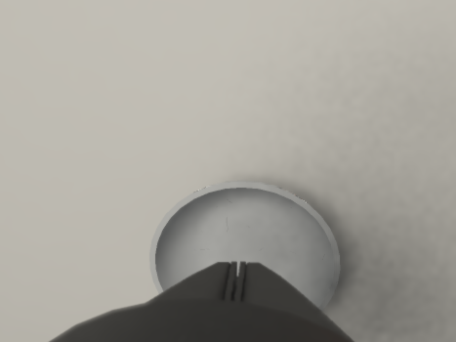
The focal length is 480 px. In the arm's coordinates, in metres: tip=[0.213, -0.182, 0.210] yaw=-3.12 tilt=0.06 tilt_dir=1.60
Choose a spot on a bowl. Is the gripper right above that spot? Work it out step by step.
Bowl: pixel (247, 237)
Going straight down, the gripper lands at: (259, 129)
Error right in the image ≈ -0.007 m
Error up in the image ≈ -0.062 m
Image right, in the arm's axes = (cos(yaw), sin(yaw)) = (cos(-3.12), sin(-3.12)) = (-1.000, -0.022)
Image up, in the arm's axes = (-sin(yaw), cos(yaw)) = (0.022, -1.000)
Move = error right × image right + error up × image up = -0.007 × (-1.000, -0.022) + (-0.062) × (0.022, -1.000) = (0.006, 0.062) m
Target = tip + move = (0.213, -0.182) + (0.006, 0.062) = (0.219, -0.120) m
Distance to move = √(0.006² + 0.062²) = 0.062 m
Lined up (within 0.02 m)? 0.062 ≥ 0.02, so no
